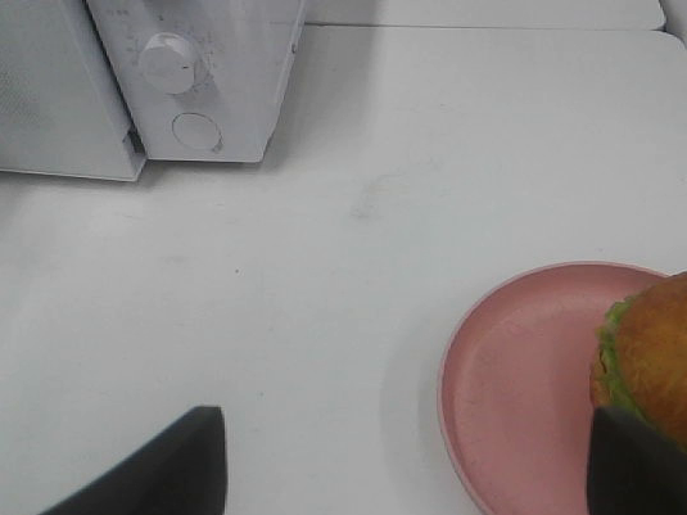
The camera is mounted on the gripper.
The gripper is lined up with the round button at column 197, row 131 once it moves 15.5 cm to the left and 0.4 cm up.
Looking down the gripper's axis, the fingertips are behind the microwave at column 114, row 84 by 39.5 cm.
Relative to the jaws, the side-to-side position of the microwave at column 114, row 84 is 20.7 cm to the left.
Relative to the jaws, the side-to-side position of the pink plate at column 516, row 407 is 6.8 cm to the right.
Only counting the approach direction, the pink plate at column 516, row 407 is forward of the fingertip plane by 22.5 cm.
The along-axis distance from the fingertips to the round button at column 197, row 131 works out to 40.4 cm.
